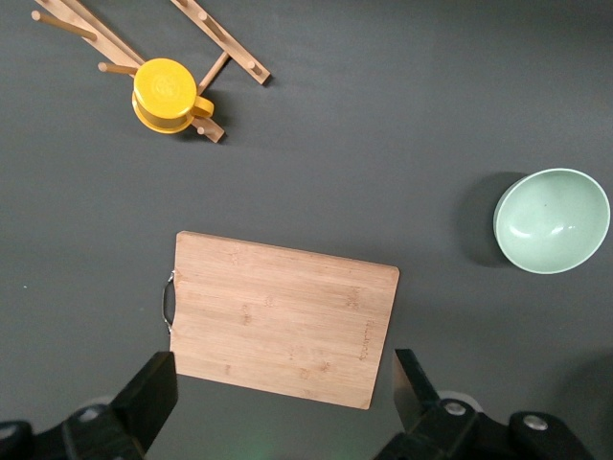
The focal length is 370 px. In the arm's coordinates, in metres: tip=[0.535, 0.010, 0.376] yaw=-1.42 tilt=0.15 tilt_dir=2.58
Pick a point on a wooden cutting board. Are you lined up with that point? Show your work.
Wooden cutting board: pixel (278, 320)
Spot straight below the gripper: (328, 223)
Gap right in the image ≈ -0.077 m
Gap up in the image ≈ -0.148 m
Image right, in the arm's axes = (cos(yaw), sin(yaw)) = (cos(-1.42), sin(-1.42)) = (0.150, -0.989)
Image up, in the arm's axes = (-sin(yaw), cos(yaw)) = (0.989, 0.150)
Move = gap right · image right + gap up · image up = -0.077 · (0.150, -0.989) + (-0.148) · (0.989, 0.150) = (-0.158, 0.054) m
New position = tip + move = (0.535, 0.010) + (-0.158, 0.054) = (0.377, 0.064) m
Distance to move = √((-0.158)² + 0.054²) = 0.167 m
Lined up (within 0.02 m)? 0.167 ≥ 0.02, so no
